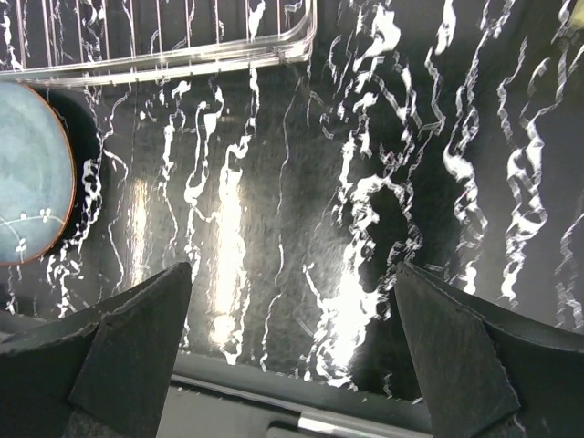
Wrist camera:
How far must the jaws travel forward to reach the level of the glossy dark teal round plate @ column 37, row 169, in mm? The glossy dark teal round plate @ column 37, row 169: 235mm.
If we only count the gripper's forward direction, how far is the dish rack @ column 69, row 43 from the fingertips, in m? I'd say 0.326m.
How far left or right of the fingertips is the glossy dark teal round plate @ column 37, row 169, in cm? Close to 29.9cm left.
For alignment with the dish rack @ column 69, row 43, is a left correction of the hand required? yes
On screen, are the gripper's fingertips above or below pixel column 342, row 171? In the picture, the gripper's fingertips are below pixel column 342, row 171.
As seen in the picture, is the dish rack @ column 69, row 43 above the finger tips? Yes.
